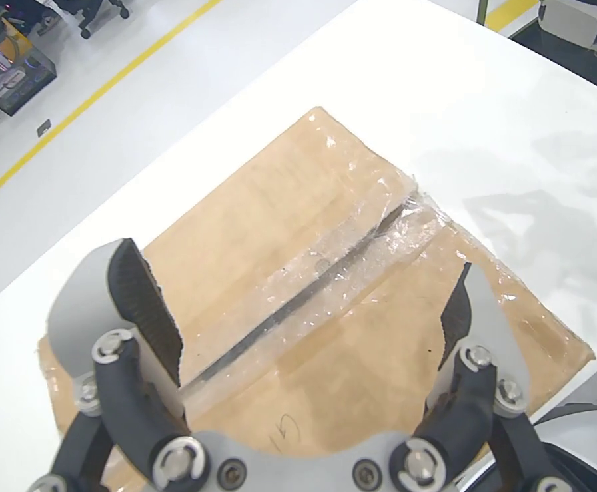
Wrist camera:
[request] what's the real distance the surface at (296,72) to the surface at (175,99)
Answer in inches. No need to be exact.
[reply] 55in
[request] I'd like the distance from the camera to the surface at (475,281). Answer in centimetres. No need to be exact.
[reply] Looks like 11cm.
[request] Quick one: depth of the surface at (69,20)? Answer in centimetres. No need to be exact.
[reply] 256cm from the camera.
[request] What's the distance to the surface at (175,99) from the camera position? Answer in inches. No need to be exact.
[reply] Maybe 65in.
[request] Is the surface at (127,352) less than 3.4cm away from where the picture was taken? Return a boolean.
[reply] False
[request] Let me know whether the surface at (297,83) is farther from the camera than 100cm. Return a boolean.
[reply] False
